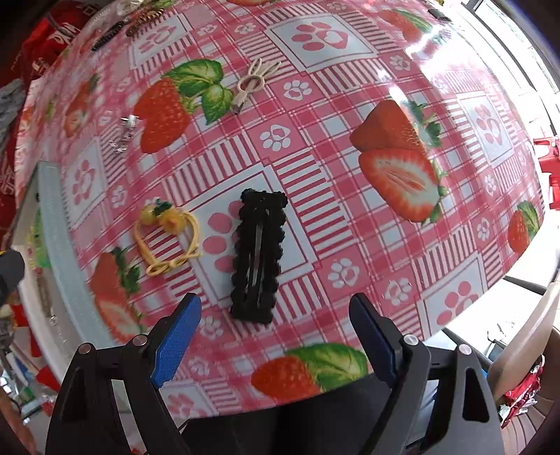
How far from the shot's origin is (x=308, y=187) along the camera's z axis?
0.408 feet

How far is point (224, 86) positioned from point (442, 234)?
0.609 feet

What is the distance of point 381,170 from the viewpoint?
0.386ft

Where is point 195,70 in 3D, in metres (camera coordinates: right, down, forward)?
(-0.064, -0.136, 0.126)

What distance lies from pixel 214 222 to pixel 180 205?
28mm

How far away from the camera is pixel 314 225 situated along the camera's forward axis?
4.94 inches

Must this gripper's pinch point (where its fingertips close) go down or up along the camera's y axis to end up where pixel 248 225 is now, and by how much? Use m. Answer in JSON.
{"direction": "up", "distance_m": 0.044}

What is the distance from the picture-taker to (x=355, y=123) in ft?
0.385

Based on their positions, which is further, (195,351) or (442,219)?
(195,351)

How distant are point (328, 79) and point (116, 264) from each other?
0.216m

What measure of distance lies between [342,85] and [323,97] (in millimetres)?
18

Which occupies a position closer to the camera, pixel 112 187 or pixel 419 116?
pixel 419 116

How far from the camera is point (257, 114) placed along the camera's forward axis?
0.406ft

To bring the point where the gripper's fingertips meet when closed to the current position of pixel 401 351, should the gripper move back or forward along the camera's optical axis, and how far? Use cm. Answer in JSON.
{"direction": "back", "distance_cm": 6.6}

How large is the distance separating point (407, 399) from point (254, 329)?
0.108 metres

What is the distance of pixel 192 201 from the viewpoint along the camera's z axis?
13.2 cm

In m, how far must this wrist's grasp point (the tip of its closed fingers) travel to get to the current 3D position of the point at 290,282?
0.013

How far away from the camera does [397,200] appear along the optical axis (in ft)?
0.386

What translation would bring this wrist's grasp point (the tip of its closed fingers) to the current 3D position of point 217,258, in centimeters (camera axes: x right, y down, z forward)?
(-3.7, -2.4, 0.4)

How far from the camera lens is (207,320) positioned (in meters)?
0.138

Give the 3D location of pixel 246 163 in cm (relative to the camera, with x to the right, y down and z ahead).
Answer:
(-1.7, -4.7, 12.7)

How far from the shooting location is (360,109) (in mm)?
116

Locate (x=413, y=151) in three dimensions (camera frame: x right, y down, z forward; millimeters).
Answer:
(93, -58, 114)

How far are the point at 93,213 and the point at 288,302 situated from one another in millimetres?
183
